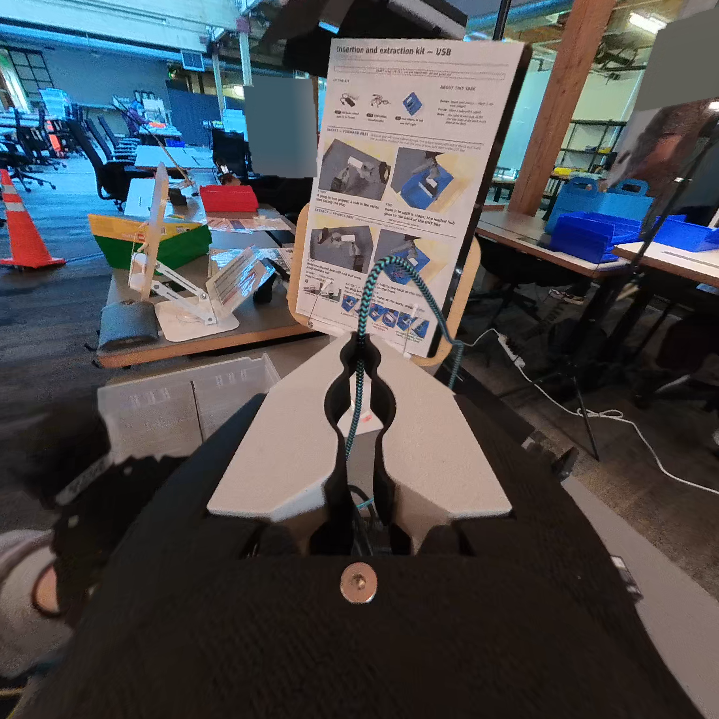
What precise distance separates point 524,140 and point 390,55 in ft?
14.858

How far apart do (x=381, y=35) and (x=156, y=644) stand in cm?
73.0

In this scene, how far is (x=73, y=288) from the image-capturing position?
2.525 m

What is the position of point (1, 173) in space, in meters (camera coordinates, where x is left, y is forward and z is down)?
(2.756, 2.492, -1.429)

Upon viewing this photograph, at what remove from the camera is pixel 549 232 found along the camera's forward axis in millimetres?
1950

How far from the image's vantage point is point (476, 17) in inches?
155.58

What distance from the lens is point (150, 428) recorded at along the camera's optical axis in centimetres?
59.3

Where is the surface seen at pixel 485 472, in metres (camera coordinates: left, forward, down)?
(-0.029, 0.072, 0.026)

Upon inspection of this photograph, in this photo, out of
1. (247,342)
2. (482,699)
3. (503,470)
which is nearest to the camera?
(482,699)

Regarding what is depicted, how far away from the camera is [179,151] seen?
4.349 meters

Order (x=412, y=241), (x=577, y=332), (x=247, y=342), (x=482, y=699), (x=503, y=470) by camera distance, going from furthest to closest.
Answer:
1. (x=577, y=332)
2. (x=247, y=342)
3. (x=412, y=241)
4. (x=503, y=470)
5. (x=482, y=699)

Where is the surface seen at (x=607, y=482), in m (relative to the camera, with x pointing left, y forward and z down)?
(-1.122, 1.423, 0.558)

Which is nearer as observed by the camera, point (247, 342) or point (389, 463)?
point (389, 463)

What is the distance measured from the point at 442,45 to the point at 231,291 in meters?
0.660

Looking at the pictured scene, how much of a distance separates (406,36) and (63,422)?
0.713 meters

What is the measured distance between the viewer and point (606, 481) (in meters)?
1.428

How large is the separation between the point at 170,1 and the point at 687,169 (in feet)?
23.701

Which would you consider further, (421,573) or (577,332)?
(577,332)

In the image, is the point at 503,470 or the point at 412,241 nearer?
the point at 503,470

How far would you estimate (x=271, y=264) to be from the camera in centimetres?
89.4

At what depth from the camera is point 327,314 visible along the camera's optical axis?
62.0 cm

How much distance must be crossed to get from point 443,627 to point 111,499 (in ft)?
0.881

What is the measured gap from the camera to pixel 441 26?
0.536m
